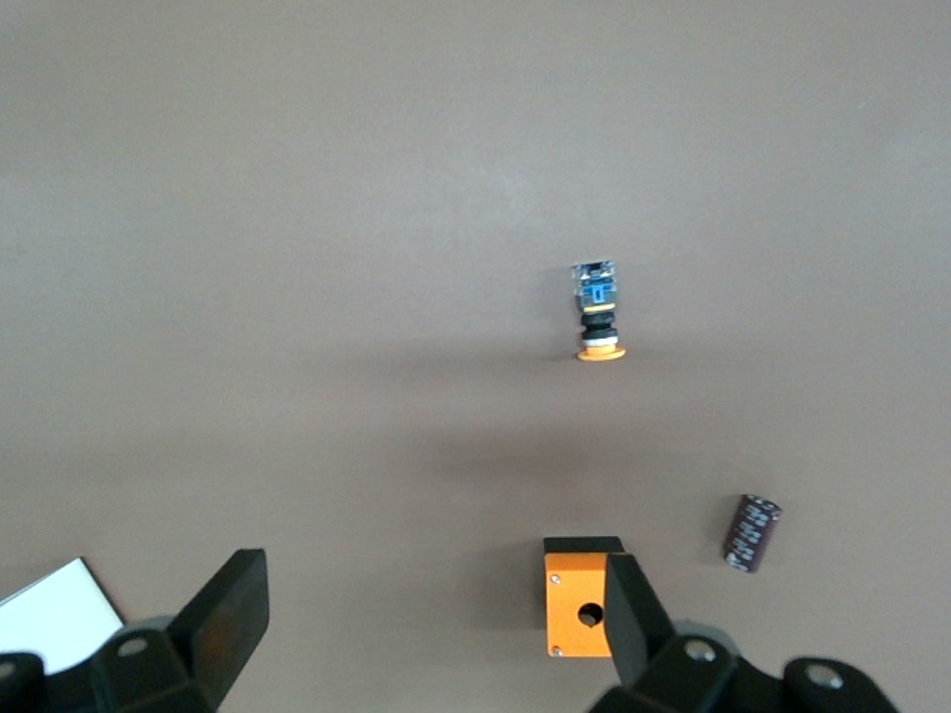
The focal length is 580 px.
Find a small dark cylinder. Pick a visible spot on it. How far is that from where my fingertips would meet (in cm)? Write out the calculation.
Where the fingertips would meet: pixel (441, 568), depth ~ 16.4 cm
Small dark cylinder: pixel (754, 534), depth ~ 49.0 cm
Forward = object depth - fingertip depth = 49.0 - 16.4 = 32.6 cm
Right of the fingertips ~ 24.7 cm
Down from the fingertips ~ 9.1 cm
Straight-line distance = sqrt(forward**2 + right**2 + down**2) = sqrt(32.6**2 + 24.7**2 + 9.1**2) = 41.9 cm
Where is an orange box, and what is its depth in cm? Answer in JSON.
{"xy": [581, 603], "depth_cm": 47.2}
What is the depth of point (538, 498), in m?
0.524
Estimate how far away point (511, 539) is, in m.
0.533
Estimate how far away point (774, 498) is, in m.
0.509
